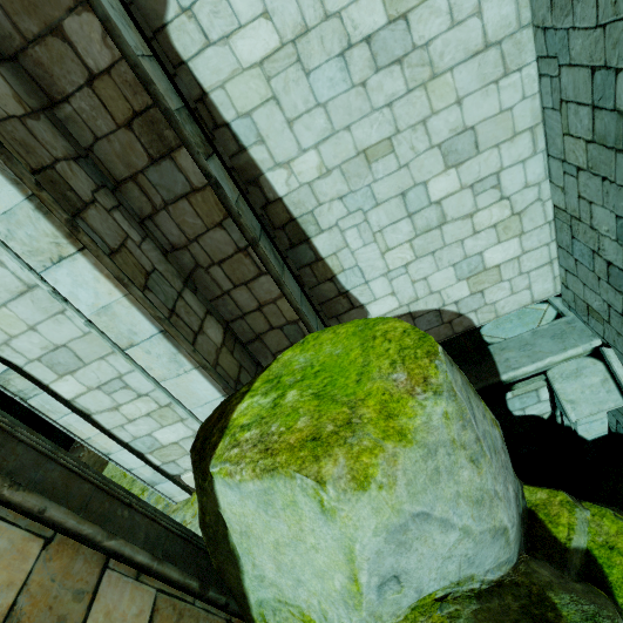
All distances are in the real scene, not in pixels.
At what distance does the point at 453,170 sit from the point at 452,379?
3.37 metres

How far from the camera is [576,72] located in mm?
3539

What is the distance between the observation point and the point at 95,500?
2.27 meters

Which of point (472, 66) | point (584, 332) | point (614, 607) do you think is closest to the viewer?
point (614, 607)

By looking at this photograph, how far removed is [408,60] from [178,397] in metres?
4.56

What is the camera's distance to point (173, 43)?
4.12 m

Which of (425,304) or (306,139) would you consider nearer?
(306,139)

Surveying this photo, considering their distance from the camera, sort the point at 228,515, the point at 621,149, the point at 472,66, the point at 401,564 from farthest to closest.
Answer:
1. the point at 472,66
2. the point at 621,149
3. the point at 228,515
4. the point at 401,564

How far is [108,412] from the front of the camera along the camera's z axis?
16.6ft

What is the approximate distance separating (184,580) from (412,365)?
2.14 metres

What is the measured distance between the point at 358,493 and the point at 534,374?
180 inches

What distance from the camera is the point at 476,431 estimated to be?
2451 millimetres

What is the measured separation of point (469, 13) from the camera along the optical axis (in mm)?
3990

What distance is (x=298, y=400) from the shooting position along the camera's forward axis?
252 cm

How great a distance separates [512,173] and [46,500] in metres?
5.62

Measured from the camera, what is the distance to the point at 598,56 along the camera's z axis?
3.19 metres

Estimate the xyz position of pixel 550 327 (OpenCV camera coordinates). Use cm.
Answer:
(369, 27, 557)

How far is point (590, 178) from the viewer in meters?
3.91

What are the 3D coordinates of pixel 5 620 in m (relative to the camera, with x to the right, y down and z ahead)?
(-1.39, 1.41, 1.69)

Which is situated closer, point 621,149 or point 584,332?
point 621,149

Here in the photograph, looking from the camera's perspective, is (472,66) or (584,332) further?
(584,332)

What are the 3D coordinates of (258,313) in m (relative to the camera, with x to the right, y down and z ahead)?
(-0.69, 0.05, 5.08)

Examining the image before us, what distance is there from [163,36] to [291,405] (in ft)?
13.1
